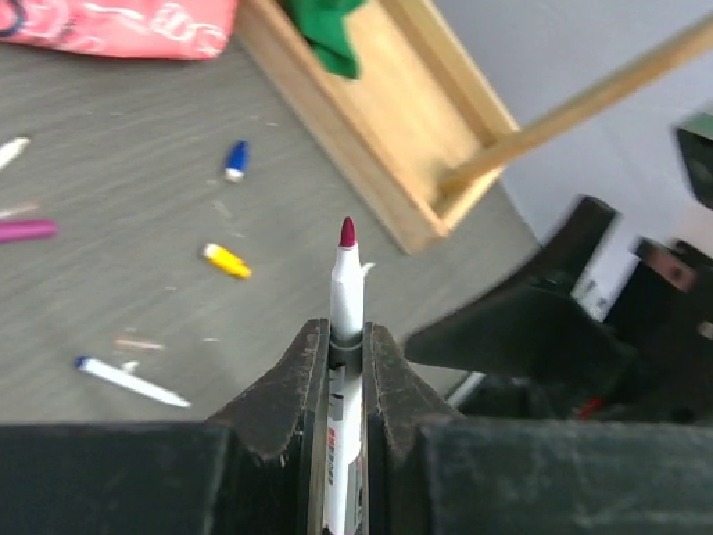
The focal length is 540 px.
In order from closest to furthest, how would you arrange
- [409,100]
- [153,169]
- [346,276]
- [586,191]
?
[346,276], [153,169], [409,100], [586,191]

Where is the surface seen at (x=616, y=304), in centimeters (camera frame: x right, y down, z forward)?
(12.4, 1.8, 25.9)

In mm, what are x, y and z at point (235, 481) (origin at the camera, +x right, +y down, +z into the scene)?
(-9, 17, 41)

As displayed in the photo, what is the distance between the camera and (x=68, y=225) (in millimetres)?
389

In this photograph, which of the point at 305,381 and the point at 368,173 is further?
the point at 368,173

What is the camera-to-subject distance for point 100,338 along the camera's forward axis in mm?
379

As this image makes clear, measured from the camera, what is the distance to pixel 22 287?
0.36m

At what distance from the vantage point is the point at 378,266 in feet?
1.80

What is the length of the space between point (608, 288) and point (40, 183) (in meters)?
0.70

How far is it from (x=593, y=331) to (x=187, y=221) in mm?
320

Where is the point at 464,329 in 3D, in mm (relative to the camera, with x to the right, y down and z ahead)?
(52, 30, 266)

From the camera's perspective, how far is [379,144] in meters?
0.53

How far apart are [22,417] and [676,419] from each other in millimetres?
359

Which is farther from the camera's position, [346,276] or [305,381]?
[346,276]

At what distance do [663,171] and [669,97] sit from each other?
3.37 inches

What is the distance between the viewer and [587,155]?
69.1 cm

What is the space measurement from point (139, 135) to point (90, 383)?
0.20 metres

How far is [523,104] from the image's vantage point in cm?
71.0

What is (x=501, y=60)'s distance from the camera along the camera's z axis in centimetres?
70.1

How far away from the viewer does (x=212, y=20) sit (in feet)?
1.51

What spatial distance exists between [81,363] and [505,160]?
0.44 metres

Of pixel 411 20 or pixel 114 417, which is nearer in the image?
pixel 114 417

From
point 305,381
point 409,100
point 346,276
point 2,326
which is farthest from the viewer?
point 409,100
